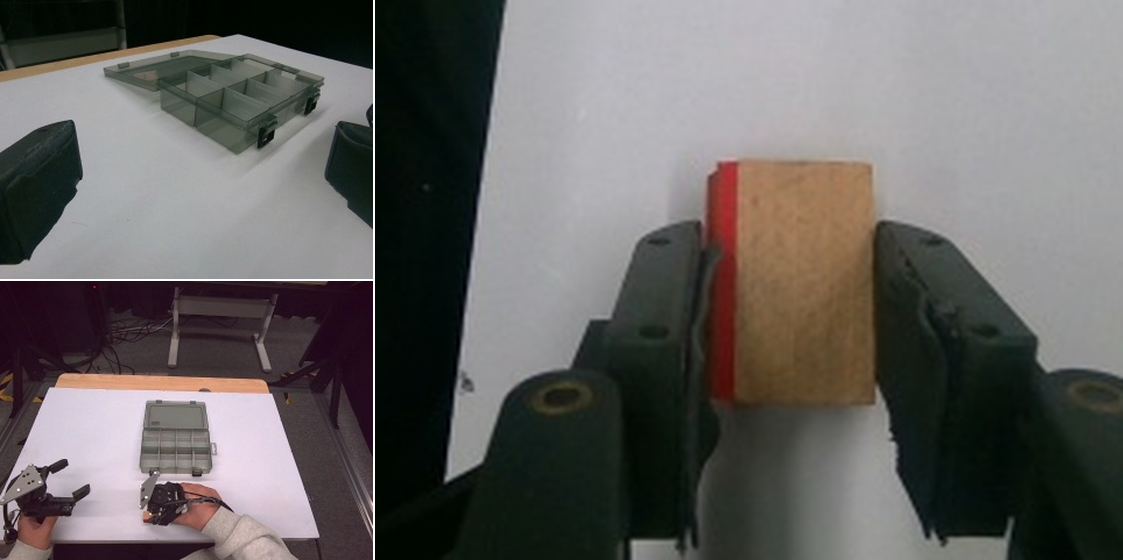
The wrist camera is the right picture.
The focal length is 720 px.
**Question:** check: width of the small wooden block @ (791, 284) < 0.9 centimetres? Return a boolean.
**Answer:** False

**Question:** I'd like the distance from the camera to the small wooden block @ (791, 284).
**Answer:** 8.8 centimetres

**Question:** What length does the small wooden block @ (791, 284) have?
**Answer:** 3.0 centimetres

